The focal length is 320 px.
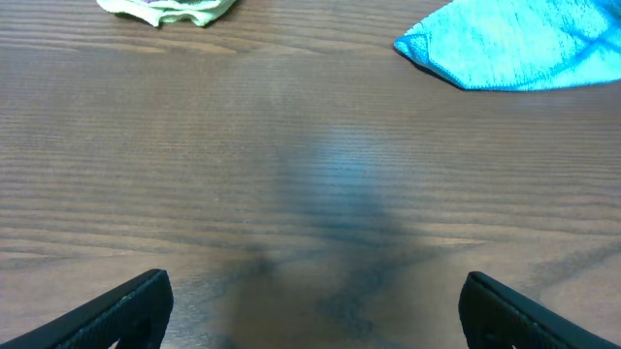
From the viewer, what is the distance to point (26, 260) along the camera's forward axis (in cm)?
18.3

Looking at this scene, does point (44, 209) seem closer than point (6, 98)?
Yes

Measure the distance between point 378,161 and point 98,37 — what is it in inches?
10.72

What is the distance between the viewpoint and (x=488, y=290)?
80 mm

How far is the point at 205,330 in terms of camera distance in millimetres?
170

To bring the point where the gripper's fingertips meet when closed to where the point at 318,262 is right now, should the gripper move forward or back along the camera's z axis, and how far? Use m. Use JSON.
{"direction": "forward", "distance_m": 0.096}

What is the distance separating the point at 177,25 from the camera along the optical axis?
29.5cm

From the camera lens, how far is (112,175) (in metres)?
0.213

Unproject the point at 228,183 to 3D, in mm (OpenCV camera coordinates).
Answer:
(-58, 6, 215)

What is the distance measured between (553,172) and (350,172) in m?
0.154

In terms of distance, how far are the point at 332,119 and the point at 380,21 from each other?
14.0cm

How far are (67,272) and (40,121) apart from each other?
12.5 centimetres

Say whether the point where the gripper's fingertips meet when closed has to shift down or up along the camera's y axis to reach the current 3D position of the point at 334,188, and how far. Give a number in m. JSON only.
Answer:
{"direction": "up", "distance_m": 0.024}

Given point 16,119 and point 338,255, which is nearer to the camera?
point 338,255

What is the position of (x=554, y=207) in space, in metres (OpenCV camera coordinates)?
(0.169, 0.023, 0.219)

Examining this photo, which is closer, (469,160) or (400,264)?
(400,264)

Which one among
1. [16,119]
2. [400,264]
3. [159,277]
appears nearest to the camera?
[159,277]

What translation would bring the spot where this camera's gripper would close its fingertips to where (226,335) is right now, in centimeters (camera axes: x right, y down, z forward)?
(-4.6, 5.3, 7.4)

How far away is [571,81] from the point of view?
0.917 feet

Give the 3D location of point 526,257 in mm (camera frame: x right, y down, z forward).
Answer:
(136, 53, 199)

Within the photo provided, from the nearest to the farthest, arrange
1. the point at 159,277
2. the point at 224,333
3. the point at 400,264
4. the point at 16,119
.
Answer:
1. the point at 159,277
2. the point at 224,333
3. the point at 400,264
4. the point at 16,119

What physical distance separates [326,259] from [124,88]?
0.210 m

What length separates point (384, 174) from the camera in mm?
225

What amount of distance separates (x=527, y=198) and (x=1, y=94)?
0.402 m

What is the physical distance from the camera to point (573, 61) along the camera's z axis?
291 mm

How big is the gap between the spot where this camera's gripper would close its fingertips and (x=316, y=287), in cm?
9.5

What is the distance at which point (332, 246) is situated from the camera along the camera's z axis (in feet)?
0.646
